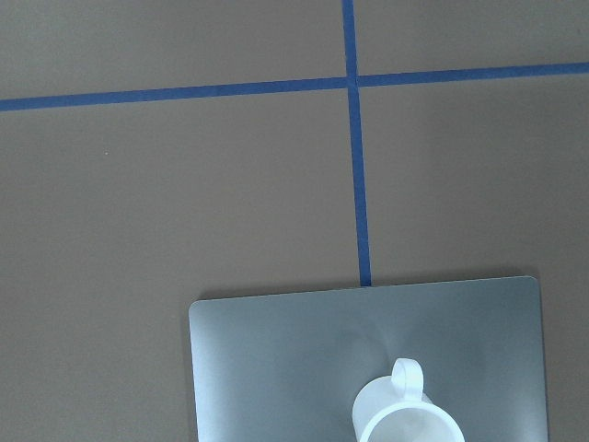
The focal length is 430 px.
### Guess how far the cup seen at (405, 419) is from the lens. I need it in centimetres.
35.0 cm

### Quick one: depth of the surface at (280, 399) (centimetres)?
37.5 cm

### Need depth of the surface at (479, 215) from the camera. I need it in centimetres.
38.2 cm

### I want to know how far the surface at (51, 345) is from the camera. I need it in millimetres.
383 mm

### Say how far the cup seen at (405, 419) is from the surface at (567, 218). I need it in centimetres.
22.8 cm

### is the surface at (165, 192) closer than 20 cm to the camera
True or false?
false

